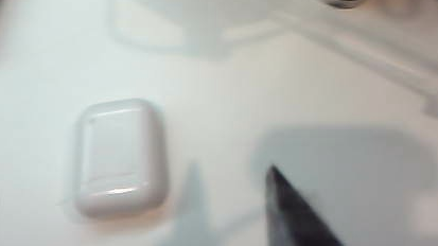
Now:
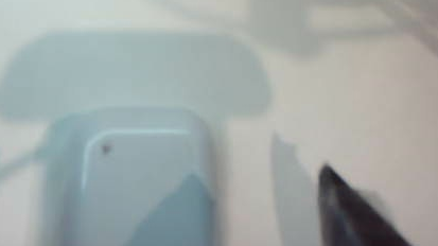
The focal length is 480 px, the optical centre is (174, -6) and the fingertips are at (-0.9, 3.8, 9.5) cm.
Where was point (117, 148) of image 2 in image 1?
[97, 121]
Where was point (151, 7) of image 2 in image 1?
[128, 51]
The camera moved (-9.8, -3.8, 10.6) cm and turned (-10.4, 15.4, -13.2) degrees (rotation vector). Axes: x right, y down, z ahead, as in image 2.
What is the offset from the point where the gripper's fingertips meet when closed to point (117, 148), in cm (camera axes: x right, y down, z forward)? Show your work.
Same point in image 1: (97, 121)
Lens distortion: small
Corrected for the turn = (97, 121) rotated by (10.4, -15.4, 13.2) degrees = (-59, 1)
Parallax in x = -59 - 117 = -176 px
Pixels from centre = -59 - 174 = -233 px
Depth = (focal length × move right - pixels from centre × move ahead) / parallax = (480 × (-9.8) - (-233) × 10.6) / (-176) = (-4704 - (-2469.8)) / (-176) = -2234.2 / (-176) = 12.7 cm
Right of the camera = (x - centre x) × depth / focal length = (117 - 174) × 12.7 / 480 = -1.5 cm
Down from the camera = (y - centre y) × depth / focal length = (148 - (-6)) × 12.7 / 480 = 4.1 cm
Offset = (right, down, depth) - fingertips = (-1.5, 4.1, 12.7) - (-0.9, 3.8, 9.5) = (-0.6, 0.3, 3.2) cm
Would the fingertips close on that exact spot? no
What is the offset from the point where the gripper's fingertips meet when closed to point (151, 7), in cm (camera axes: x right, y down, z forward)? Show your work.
Same point in image 1: (128, 51)
Lens distortion: small
Corrected for the turn = (128, 51) rotated by (10.4, -15.4, 13.2) degrees = (-10, -64)
Parallax in x = -10 - 151 = -161 px
Pixels from centre = -10 - 174 = -184 px
Depth = (focal length × move right - pixels from centre × move ahead) / parallax = (480 × (-9.8) - (-184) × 10.6) / (-161) = (-4704 - (-1950.4)) / (-161) = -2753.6 / (-161) = 17.1 cm
Right of the camera = (x - centre x) × depth / focal length = (151 - 174) × 17.1 / 480 = -0.8 cm
Down from the camera = (y - centre y) × depth / focal length = (7 - (-6)) × 17.1 / 480 = 0.5 cm
Offset = (right, down, depth) - fingertips = (-0.8, 0.5, 17.1) - (-0.9, 3.8, 9.5) = (0.1, -3.3, 7.6) cm
Would the fingertips close on that exact spot? no
